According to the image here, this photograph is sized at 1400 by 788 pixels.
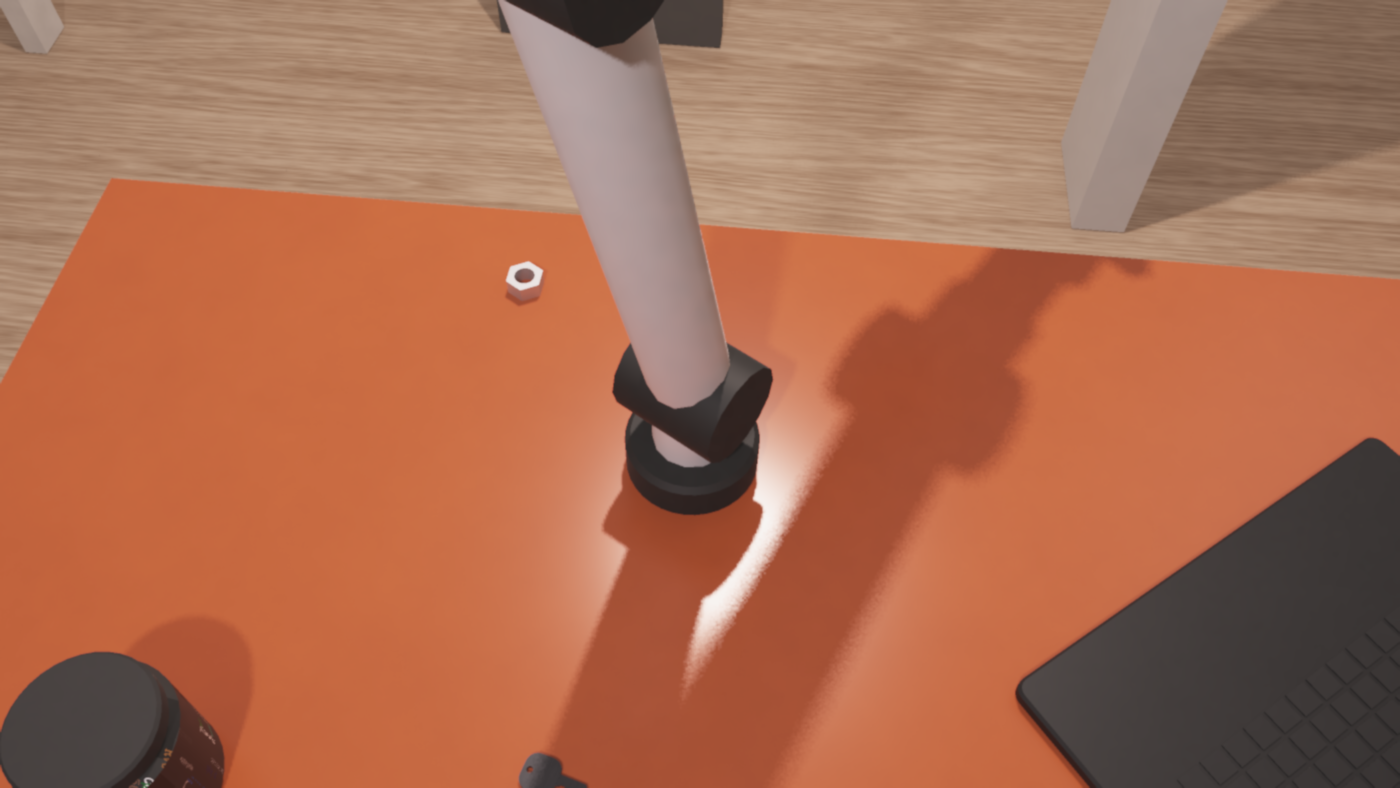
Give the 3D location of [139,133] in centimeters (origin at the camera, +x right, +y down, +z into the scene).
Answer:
(-99.6, -46.3, 208.4)

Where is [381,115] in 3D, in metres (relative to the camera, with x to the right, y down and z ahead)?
(-0.575, -0.503, 2.119)

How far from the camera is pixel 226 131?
2.090 m

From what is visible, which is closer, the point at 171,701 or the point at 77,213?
the point at 171,701

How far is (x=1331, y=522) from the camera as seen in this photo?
798 millimetres

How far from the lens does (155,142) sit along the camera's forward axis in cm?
207.1

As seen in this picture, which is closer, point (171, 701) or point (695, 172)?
point (171, 701)

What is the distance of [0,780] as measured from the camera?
698 millimetres

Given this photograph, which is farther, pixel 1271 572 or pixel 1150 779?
pixel 1271 572

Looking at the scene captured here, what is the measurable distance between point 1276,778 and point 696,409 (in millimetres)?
409

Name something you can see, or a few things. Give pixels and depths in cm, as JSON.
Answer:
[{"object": "key", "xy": [545, 773], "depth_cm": 70.1}]

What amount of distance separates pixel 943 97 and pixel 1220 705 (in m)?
1.628

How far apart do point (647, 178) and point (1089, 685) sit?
440 millimetres

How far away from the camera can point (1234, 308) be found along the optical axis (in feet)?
3.024

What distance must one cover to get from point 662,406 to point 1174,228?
5.010ft

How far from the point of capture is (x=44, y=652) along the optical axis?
74.5cm

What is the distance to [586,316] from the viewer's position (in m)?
0.908

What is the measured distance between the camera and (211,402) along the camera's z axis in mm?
857
